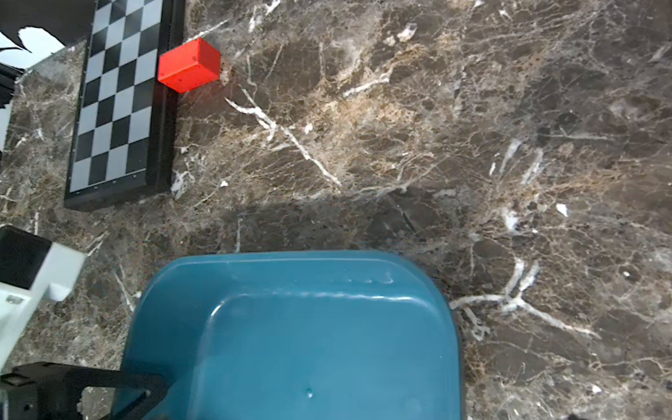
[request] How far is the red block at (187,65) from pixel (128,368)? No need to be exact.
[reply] 26 cm
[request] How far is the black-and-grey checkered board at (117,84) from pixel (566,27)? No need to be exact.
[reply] 45 cm
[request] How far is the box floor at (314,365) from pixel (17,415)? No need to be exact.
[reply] 17 cm
